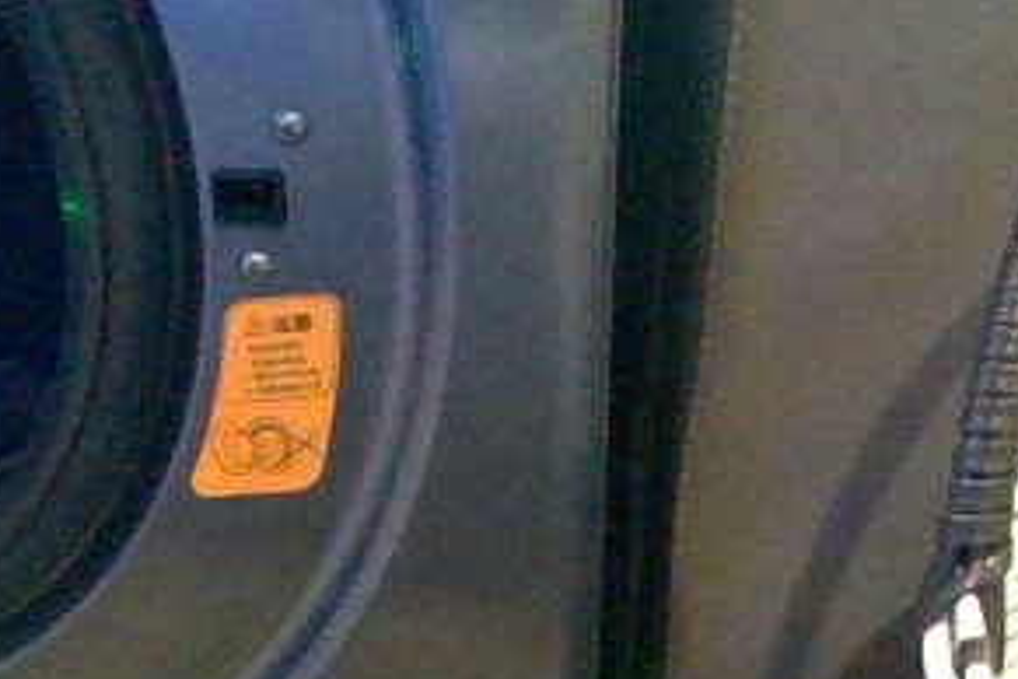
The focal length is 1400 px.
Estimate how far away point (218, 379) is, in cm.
37.0
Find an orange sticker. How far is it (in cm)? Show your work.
Position in the image: (274, 372)
Opposite edges: (218, 386), (335, 409)
Apparent span = √((335 − 218)² + (409 − 386)²) = 119 px
Real span ≈ 3.2 cm
Depth = focal length × real span ÷ apparent span = 1400 × 3.2 ÷ 119 = 37.6 cm
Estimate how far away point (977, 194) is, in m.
0.34
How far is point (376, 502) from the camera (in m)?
0.39
